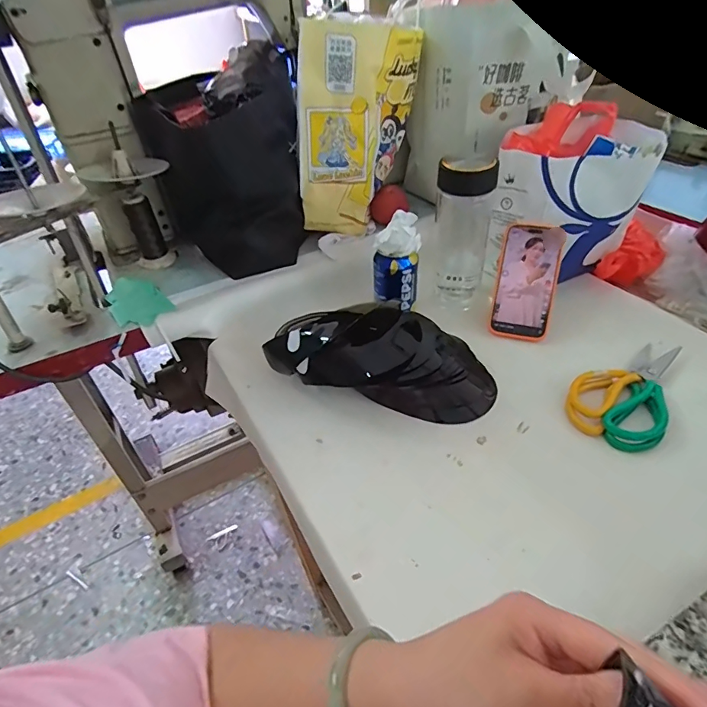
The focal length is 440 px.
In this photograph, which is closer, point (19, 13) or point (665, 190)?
point (19, 13)

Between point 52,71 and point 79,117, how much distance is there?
6.1cm

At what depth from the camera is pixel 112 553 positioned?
1.17m

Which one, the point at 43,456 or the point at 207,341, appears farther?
the point at 43,456

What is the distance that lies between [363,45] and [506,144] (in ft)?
0.80

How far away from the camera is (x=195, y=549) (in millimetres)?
1160

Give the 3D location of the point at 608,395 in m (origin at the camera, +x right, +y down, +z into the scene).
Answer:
(0.307, 0.050, 0.533)

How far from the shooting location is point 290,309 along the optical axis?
0.67 meters

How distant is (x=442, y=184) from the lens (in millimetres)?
592

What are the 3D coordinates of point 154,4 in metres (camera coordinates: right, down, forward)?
(-0.289, -0.507, 0.644)

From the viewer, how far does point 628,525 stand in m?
0.44

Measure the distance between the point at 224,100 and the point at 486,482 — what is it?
0.66m

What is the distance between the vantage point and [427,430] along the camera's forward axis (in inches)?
20.58

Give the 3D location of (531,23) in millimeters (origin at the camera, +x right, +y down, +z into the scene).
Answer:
(261, -486, 653)

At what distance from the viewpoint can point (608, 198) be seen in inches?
24.76

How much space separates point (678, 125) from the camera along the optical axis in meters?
1.01

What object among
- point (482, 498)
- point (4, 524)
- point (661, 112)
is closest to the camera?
point (482, 498)

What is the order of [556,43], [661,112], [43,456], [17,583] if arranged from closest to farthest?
[556,43] < [661,112] < [17,583] < [43,456]

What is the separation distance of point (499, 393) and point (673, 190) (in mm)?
820

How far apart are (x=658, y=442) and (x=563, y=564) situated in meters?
0.20

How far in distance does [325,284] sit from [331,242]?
0.11 metres

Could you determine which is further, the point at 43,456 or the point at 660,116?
the point at 43,456

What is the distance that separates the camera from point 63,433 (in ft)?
4.88
